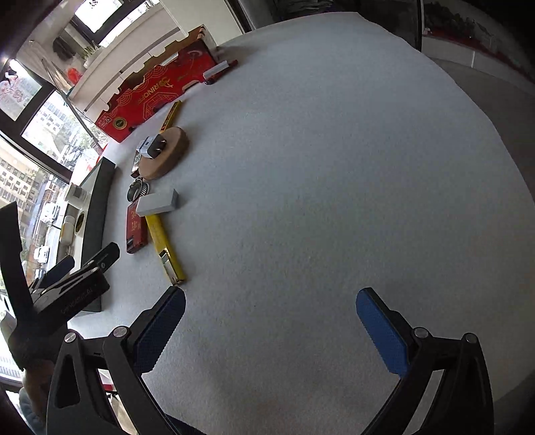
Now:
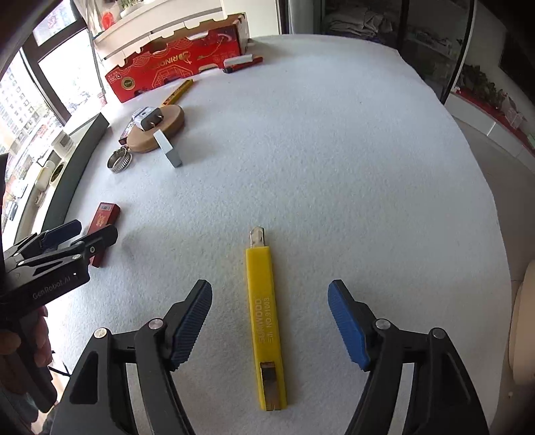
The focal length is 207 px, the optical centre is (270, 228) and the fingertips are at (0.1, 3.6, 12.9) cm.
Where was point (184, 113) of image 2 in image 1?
[184, 132]
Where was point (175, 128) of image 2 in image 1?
[181, 147]
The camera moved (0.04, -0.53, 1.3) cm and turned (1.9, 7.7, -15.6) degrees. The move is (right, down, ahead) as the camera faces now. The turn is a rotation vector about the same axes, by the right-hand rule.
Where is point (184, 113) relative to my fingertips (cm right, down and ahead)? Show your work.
In image 1: (184, 132)
Lens distortion: too large to triangulate
Depth: about 21.6 cm
Right of the camera: about -10.9 cm
Down from the camera: about -14.6 cm
From the fingertips = (right, down, depth) - fingertips = (-10.9, -14.6, 21.6) - (0.1, 3.6, 12.9) = (-11.0, -18.2, 8.7) cm
Would closing now pinch that exact spot? no
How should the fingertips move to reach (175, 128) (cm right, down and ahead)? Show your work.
In image 1: (181, 147)
Lens distortion: too large to triangulate
Depth: about 20.4 cm
Right of the camera: about -11.2 cm
Down from the camera: about -11.8 cm
From the fingertips = (right, down, depth) - fingertips = (-11.2, -11.8, 20.4) - (0.1, 3.6, 12.9) = (-11.3, -15.4, 7.5) cm
Would closing now pinch that exact spot? no
